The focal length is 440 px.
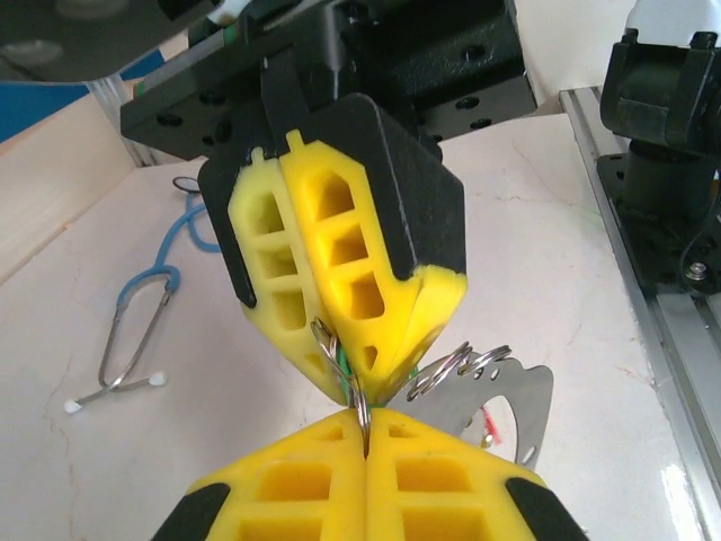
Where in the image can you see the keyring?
[361, 409]

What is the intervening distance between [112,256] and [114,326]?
156mm

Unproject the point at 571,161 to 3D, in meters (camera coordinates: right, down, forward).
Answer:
(0.231, -0.118, 0.483)

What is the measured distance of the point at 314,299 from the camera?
0.103 m

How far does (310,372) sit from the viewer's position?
11.0 centimetres

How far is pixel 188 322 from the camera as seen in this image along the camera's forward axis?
1.380 feet

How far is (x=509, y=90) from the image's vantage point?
0.119m

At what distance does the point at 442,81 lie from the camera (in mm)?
117

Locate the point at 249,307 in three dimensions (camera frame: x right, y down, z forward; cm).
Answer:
(-2.8, 0.9, 11.2)

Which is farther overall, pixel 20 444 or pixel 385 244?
pixel 20 444

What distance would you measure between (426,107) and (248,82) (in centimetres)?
4.9

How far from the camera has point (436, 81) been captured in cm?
11.7

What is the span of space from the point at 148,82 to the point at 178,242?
456 mm

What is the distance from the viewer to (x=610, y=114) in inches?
12.95

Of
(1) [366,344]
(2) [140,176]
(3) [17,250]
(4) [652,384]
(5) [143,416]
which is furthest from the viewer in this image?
(2) [140,176]

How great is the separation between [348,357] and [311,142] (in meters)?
0.049

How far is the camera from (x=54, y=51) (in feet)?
0.270

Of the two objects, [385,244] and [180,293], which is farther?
[180,293]
